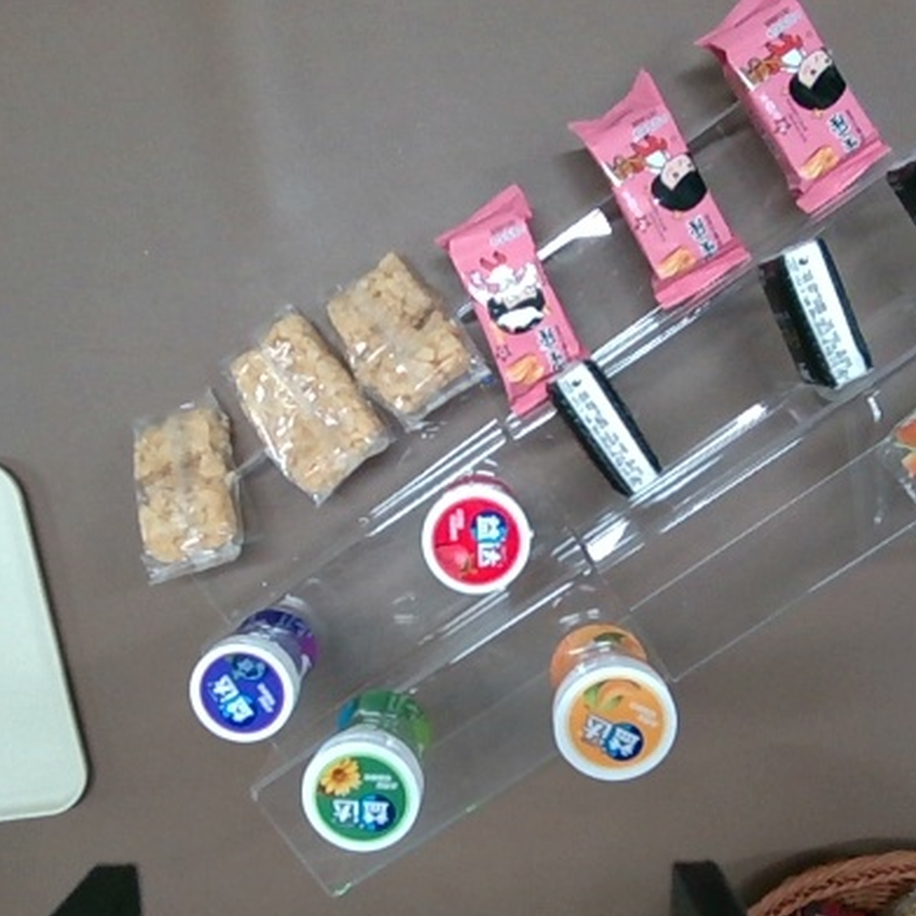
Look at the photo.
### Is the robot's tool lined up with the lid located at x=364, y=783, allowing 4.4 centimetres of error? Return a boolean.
false

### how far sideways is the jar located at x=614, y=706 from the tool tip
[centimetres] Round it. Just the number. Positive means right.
7

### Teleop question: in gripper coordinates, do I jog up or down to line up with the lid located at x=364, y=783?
down

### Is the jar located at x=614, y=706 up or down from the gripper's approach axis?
down

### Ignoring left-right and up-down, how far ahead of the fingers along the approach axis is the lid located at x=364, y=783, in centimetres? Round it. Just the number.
25

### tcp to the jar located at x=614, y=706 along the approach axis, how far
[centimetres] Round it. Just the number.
24

